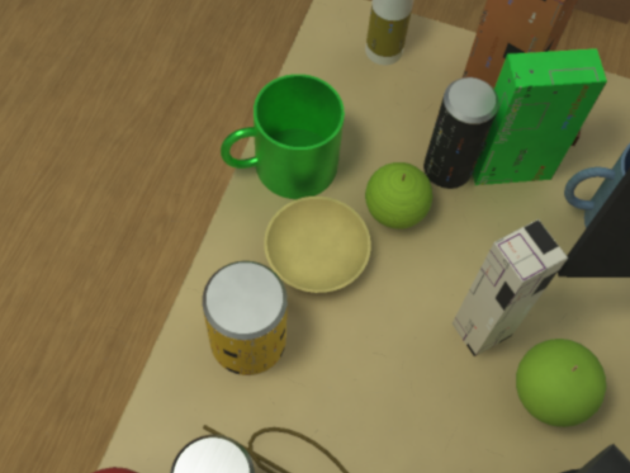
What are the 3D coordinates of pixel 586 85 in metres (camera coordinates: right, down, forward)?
(0.246, -0.137, 0.787)

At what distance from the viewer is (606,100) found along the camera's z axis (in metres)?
0.994

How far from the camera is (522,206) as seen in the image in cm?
92.8

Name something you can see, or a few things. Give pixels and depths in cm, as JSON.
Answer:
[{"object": "box", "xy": [529, 3], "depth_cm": 82.7}, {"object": "bottle", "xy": [391, 13], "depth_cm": 92.4}, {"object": "bowl", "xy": [317, 244], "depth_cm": 89.3}]

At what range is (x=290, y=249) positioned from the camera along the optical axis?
889 millimetres

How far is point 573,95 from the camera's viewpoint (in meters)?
0.799

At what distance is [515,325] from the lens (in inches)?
32.35

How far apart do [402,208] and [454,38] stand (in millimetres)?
275

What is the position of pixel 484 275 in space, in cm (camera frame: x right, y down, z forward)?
(14.5, 3.4, 74.3)

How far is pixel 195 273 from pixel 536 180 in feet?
1.245

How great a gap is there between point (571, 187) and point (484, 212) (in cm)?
9.6

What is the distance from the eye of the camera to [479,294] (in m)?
0.770

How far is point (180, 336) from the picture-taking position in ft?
2.778

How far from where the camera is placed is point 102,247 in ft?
5.256
